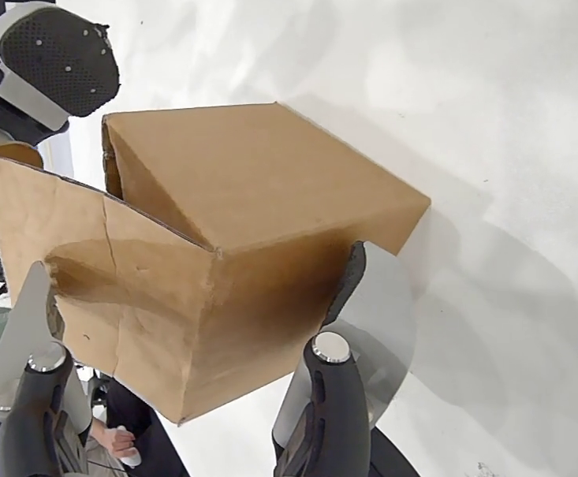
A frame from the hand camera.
how far away is the surface at (449,440) from the carton near (229,207)
Report lengths in millimeters. Approx. 115 millimetres
How far does the surface at (374,255) sit from the surface at (263,445) in millimeters? Approx. 197 millimetres
Is the carton near (229,207) nearer the camera than the surface at (263,445), or is it the reverse? The carton near (229,207)
